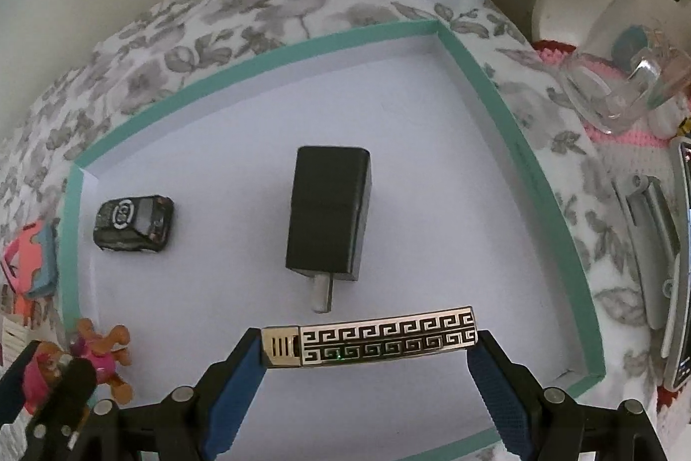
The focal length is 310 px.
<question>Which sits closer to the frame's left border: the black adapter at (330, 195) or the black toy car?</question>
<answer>the black toy car</answer>
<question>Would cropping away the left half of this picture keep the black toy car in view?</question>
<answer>no</answer>
